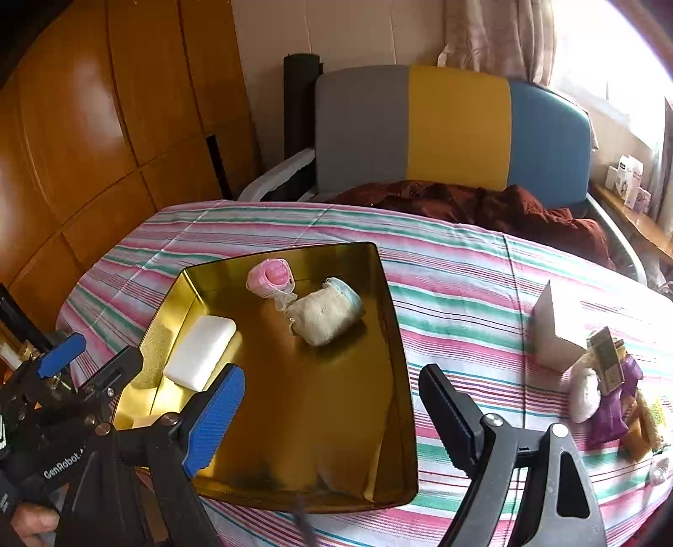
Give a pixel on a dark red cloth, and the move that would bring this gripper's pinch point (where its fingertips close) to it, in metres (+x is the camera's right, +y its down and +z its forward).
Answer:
[484, 206], offset (0.460, -0.297, 0.517)

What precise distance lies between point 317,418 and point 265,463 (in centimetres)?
6.6

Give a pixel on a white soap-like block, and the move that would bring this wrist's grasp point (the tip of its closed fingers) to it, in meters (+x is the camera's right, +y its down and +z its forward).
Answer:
(202, 351), offset (-0.147, 0.030, 0.133)

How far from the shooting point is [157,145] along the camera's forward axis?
0.726 metres

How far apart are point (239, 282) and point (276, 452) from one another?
0.238 m

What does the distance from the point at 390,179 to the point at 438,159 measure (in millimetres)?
204

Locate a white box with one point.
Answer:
(555, 328)

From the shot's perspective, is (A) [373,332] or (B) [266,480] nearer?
(B) [266,480]

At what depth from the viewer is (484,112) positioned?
0.608m

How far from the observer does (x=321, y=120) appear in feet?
2.851

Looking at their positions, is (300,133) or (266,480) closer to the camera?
(266,480)

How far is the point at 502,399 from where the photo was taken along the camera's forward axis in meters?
0.199

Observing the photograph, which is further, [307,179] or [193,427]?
[307,179]

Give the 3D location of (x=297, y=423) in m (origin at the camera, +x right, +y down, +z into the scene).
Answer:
(-0.031, 0.120, 0.218)

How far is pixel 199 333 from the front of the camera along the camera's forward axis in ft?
0.923

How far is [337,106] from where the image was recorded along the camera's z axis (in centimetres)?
81.4

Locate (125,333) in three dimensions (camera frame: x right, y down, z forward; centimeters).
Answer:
(-33.8, 6.6, 32.4)

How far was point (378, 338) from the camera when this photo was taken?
0.896 ft

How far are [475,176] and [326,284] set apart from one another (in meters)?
0.804

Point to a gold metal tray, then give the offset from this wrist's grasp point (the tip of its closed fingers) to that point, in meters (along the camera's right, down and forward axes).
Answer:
[404,379], offset (0.058, 0.033, 0.065)

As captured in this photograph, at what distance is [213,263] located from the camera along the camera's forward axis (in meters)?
0.334
